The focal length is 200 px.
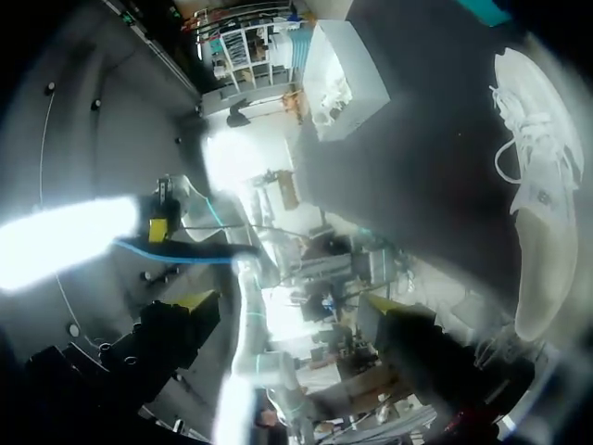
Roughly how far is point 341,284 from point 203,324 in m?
2.54

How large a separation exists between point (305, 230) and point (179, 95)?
14.839 feet

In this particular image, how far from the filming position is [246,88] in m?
4.08

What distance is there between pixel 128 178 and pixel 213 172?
232.1cm

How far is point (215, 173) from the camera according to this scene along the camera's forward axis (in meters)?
4.36

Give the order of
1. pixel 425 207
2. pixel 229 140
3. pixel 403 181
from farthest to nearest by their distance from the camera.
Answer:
pixel 229 140, pixel 403 181, pixel 425 207

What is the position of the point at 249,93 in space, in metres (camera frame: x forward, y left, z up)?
(4.121, 1.037, 3.378)

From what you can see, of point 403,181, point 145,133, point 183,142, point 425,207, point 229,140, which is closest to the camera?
point 425,207

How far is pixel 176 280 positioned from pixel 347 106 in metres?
3.69

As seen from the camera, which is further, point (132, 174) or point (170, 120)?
point (170, 120)

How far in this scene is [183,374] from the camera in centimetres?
249.1

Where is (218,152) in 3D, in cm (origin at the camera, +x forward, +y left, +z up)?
(433.3, 175.8, 177.1)

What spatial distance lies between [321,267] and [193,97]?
4.95 meters

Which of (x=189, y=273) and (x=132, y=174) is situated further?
(x=189, y=273)

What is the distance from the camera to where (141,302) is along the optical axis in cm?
227.5

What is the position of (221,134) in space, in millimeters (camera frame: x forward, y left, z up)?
(4294, 1695, 2238)

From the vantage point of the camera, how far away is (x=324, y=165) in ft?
3.62

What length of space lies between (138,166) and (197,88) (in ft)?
9.77

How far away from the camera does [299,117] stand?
4.30 m

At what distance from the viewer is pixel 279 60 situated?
6.083ft

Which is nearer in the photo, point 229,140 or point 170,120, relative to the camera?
point 170,120

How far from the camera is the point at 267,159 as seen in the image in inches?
173.26

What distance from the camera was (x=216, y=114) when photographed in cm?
418.7
